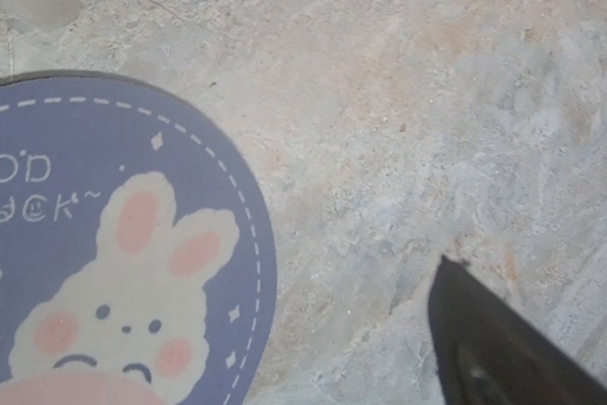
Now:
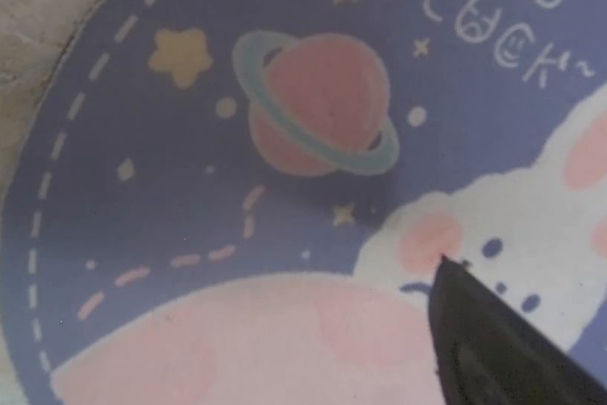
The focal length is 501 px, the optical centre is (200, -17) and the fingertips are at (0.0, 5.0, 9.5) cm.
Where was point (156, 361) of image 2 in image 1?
out of view
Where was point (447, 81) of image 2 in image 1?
[3, 247]
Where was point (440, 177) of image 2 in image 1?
[36, 295]
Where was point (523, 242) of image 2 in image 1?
[122, 297]
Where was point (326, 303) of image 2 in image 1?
[8, 400]
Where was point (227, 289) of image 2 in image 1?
out of view
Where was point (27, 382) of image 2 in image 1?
out of view
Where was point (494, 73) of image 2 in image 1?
[32, 227]
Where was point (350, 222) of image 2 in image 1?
out of view
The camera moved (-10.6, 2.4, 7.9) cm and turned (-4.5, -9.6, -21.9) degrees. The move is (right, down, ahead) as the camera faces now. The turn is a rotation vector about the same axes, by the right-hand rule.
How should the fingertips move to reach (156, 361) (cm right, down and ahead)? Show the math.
In image 1: out of view, so can't triangulate
Depth by eye ≈ 10.7 cm
Right of the camera ≈ -0.9 cm
Down from the camera ≈ 7.5 cm
Offset = (right, down, depth) - fingertips = (-0.9, 7.5, 10.7) - (0.0, 5.0, 9.5) = (-0.9, 2.5, 1.2) cm
Would closing now pinch that exact spot? no
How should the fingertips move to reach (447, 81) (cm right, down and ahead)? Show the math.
In image 1: (3, 247)
Lens distortion: small
Corrected for the turn = (3, 247) rotated by (4.5, 9.6, 21.9) degrees = (29, 117)
Parallax in x = 29 - 447 = -418 px
Pixels from centre = 29 - 200 = -171 px
Depth = (focal length × move right - pixels from centre × move ahead) / parallax = (501 × (-10.6) - (-171) × 7.9) / (-418) = (-5310.6 - (-1350.9)) / (-418) = -3959.7 / (-418) = 9.5 cm
Right of the camera ≈ 4.7 cm
Down from the camera ≈ 1.7 cm
Offset = (right, down, depth) - fingertips = (4.7, 1.7, 9.5) - (0.0, 5.0, 9.5) = (4.7, -3.3, 0.0) cm
Would closing now pinch that exact spot? no
